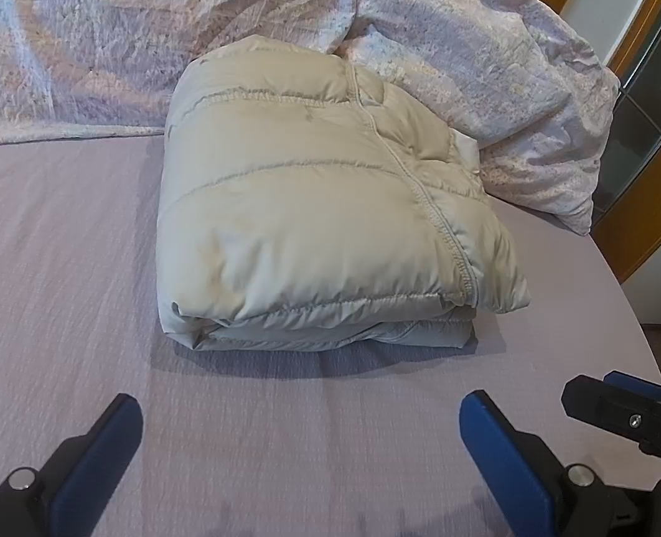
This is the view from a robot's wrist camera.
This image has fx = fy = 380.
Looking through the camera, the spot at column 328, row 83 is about 31.1 cm away.
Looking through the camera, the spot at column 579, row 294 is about 50.5 cm away.
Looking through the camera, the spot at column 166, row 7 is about 31.8 cm away.
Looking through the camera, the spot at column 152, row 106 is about 37.8 cm away.
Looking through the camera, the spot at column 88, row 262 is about 26.4 cm away.
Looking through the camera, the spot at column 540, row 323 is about 41.6 cm away.
